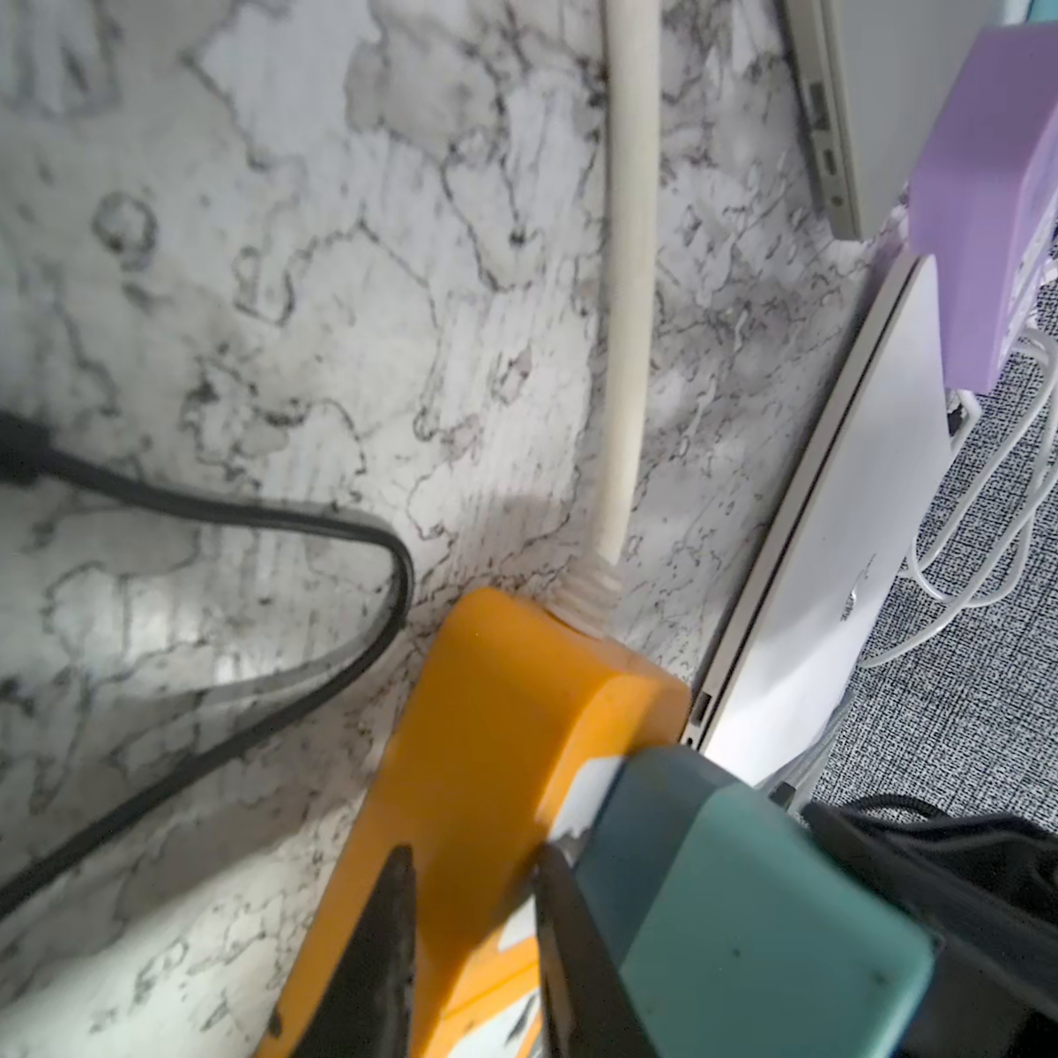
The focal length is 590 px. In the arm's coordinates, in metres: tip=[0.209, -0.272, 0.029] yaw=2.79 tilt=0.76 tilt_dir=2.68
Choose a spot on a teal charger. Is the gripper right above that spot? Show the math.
Teal charger: pixel (769, 960)
Where the gripper would land: (459, 872)
Gap right in the picture ≈ 0.026 m
Gap up in the picture ≈ -0.003 m
Picture right, in the arm's axes = (cos(yaw), sin(yaw)) = (cos(2.79), sin(2.79)) = (-0.939, 0.344)
Picture up, in the arm's axes = (-sin(yaw), cos(yaw)) = (-0.344, -0.939)
Move = gap right · picture right + gap up · picture up = 0.026 · (-0.939, 0.344) + (-0.003) · (-0.344, -0.939) = (-0.023, 0.012) m
Goal = tip + move = (0.209, -0.272) + (-0.023, 0.012) = (0.186, -0.260) m
Distance to move = √((-0.023)² + 0.012²) = 0.026 m
Lined up (within 0.02 m)? 0.026 ≥ 0.02, so no
